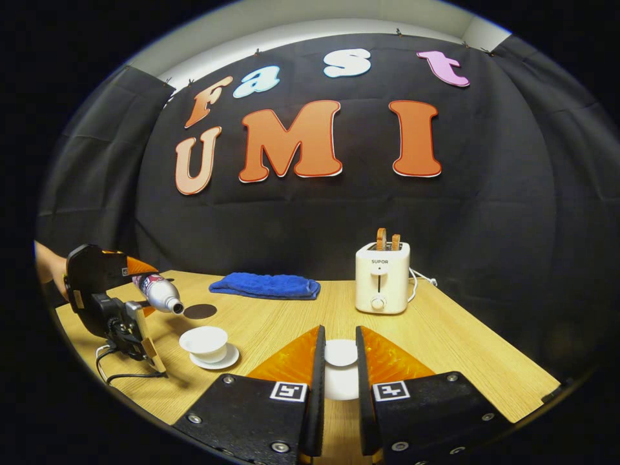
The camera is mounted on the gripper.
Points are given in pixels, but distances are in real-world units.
dist pixel (486, 188) to pixel (499, 296)? -> About 43.6 centimetres.
Of pixel (499, 296) and pixel (214, 165), is the latter farther from the camera? Return a boolean. -> true
Range to pixel (354, 144)? -> Somewhere near 58.4 centimetres.
